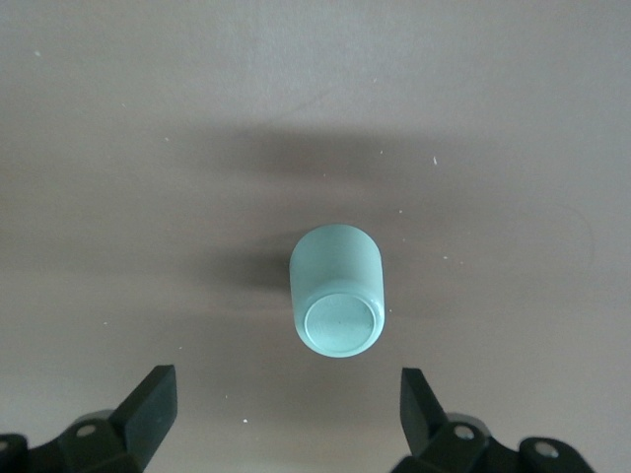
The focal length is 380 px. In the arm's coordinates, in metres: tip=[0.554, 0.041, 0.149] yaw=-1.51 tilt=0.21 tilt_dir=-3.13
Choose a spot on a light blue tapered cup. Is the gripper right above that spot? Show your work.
Light blue tapered cup: at (336, 273)
Spot straight below the gripper: (300, 292)
Error right in the picture ≈ 0.023 m
Error up in the picture ≈ 0.011 m
Picture right, in the arm's axes = (cos(yaw), sin(yaw)) = (cos(-1.51), sin(-1.51)) = (0.061, -0.998)
Picture up, in the arm's axes = (-sin(yaw), cos(yaw)) = (0.998, 0.061)
Move = error right × picture right + error up × picture up = 0.023 × (0.061, -0.998) + 0.011 × (0.998, 0.061) = (0.012, -0.022) m
New position = tip + move = (0.554, 0.041) + (0.012, -0.022) = (0.566, 0.019) m
Distance to move = √(0.012² + (-0.022)²) = 0.025 m
Lined up (within 0.02 m)? 0.025 ≥ 0.02, so no
